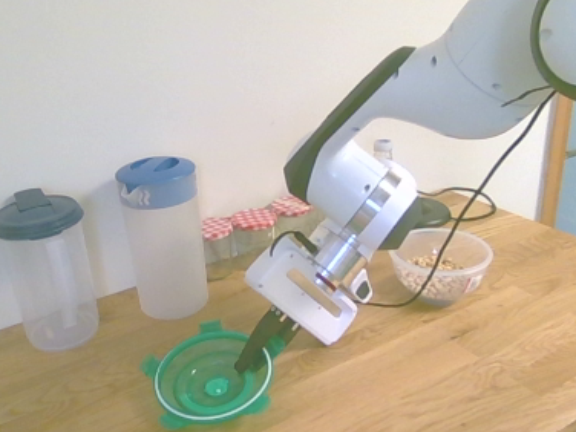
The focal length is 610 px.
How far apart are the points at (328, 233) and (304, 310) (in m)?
0.110
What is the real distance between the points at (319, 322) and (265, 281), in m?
0.129
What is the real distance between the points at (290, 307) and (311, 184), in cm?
17.7
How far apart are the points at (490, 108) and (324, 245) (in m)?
0.330
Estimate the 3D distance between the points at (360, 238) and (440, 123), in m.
0.212
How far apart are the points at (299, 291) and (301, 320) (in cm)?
4.9
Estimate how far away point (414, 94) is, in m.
0.588
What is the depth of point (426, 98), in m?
0.578
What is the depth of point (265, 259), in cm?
79.1
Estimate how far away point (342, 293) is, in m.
0.856
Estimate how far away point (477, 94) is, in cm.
53.8
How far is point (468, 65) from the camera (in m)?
0.531
